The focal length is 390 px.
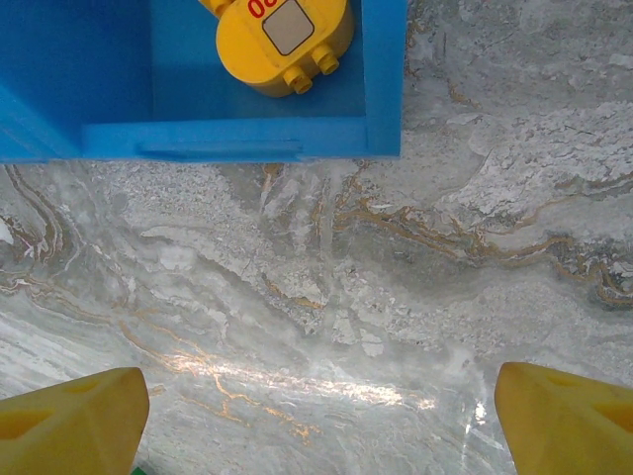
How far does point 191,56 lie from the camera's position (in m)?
0.211

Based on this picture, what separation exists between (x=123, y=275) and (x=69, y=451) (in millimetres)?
192

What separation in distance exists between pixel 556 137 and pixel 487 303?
0.087m

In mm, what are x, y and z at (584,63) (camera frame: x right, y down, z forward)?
(123, -80, 176)

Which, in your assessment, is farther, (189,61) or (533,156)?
(189,61)

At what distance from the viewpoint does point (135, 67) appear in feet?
0.663

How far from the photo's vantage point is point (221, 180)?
0.220 meters

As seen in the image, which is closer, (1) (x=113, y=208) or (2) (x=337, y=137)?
(2) (x=337, y=137)

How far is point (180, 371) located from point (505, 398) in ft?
0.675

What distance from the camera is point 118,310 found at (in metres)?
0.246

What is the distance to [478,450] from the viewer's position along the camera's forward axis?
8.21 inches

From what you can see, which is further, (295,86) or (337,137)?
(295,86)

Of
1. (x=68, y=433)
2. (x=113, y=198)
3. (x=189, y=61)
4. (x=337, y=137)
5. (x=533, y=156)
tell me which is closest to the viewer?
(x=68, y=433)

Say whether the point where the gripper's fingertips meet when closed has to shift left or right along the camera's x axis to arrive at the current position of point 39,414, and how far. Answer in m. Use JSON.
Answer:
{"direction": "left", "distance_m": 0.052}

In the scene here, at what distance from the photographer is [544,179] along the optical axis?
0.608ft

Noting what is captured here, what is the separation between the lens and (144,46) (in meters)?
0.208

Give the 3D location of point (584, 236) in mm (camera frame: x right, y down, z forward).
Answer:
(129, -1, 185)

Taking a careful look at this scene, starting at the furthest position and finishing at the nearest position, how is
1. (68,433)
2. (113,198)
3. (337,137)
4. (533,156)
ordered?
(113,198) > (533,156) > (337,137) > (68,433)

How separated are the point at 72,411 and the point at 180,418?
0.660 ft

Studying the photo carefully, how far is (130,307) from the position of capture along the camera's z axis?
0.244 meters

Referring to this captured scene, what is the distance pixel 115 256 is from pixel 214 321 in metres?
0.076

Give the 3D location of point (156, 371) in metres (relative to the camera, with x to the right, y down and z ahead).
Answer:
(-0.103, 0.085, 0.246)

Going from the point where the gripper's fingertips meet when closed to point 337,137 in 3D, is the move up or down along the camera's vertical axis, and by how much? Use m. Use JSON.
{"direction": "up", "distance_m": 0.074}

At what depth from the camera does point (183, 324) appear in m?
0.237

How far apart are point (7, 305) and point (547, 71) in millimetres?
356

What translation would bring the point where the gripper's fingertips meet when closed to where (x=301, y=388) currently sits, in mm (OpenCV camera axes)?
(-11, 53, 133)

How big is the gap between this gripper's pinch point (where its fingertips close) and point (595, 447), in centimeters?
5.4
